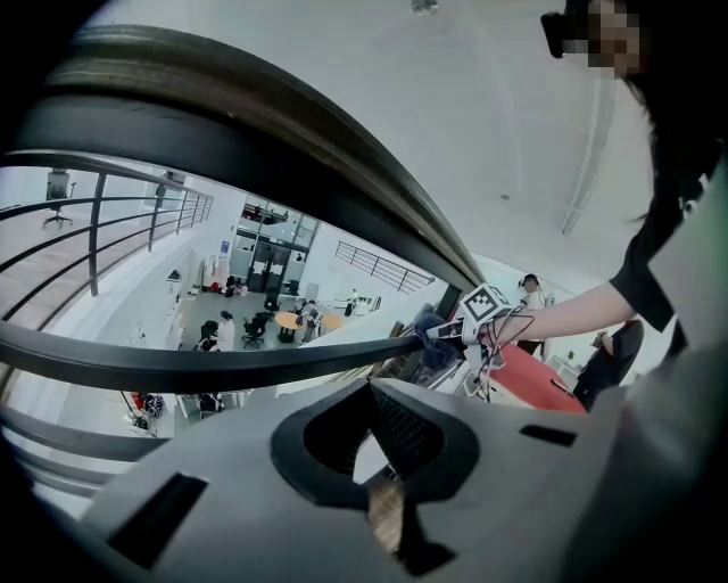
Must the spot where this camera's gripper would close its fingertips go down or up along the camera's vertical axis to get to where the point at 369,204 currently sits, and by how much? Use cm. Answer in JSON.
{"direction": "up", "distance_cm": 12.9}

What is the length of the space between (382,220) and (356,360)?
21.8 cm

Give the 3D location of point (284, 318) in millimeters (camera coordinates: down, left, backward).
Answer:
(902, 2756, -5448)

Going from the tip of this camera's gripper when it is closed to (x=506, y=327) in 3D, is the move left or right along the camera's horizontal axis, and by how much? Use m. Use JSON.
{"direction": "right", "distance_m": 0.269}

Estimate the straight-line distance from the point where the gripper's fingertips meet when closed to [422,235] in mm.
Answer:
164

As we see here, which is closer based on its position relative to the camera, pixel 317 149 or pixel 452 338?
pixel 317 149

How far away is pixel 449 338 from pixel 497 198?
155.70 inches

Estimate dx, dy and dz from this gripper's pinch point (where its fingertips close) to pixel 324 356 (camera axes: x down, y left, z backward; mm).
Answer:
(40, 68, -123)

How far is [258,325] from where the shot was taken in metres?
4.380

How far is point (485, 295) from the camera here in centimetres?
30.0

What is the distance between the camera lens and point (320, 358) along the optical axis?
226mm

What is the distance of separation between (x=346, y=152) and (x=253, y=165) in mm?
63

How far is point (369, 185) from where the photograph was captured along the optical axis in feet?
0.415

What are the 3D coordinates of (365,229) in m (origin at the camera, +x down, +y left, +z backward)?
(-0.060, 0.001, -0.159)

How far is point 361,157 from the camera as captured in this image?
108mm

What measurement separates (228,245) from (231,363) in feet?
27.370

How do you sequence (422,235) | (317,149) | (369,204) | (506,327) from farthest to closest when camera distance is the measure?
(506,327), (422,235), (369,204), (317,149)

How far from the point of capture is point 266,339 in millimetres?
5117

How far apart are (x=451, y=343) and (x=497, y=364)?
11.7 cm

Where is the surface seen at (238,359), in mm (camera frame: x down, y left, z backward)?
(77, 146, -161)

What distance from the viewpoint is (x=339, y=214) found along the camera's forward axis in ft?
0.443

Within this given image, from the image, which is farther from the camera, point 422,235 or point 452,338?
point 452,338

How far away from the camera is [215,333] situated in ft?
10.184

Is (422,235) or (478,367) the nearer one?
(422,235)

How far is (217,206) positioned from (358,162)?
27.421ft

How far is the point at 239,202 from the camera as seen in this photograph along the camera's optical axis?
5.638 meters

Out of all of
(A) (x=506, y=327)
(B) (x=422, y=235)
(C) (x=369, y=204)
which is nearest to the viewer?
(C) (x=369, y=204)
